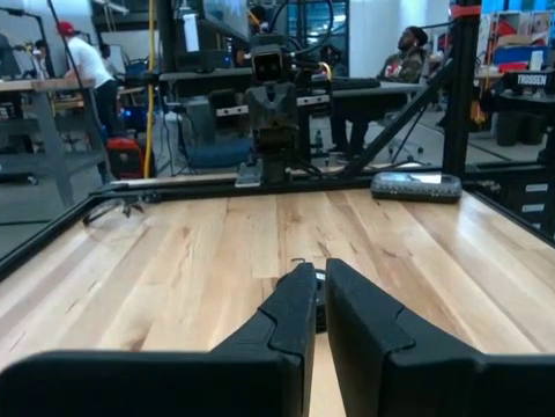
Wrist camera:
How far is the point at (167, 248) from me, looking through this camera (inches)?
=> 22.3 in
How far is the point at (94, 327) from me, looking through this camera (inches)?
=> 16.1 in
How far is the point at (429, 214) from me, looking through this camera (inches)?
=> 24.5 in
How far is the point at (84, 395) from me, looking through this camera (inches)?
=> 1.4 in
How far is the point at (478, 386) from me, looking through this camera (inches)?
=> 1.5 in
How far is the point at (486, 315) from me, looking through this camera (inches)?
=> 15.1 in
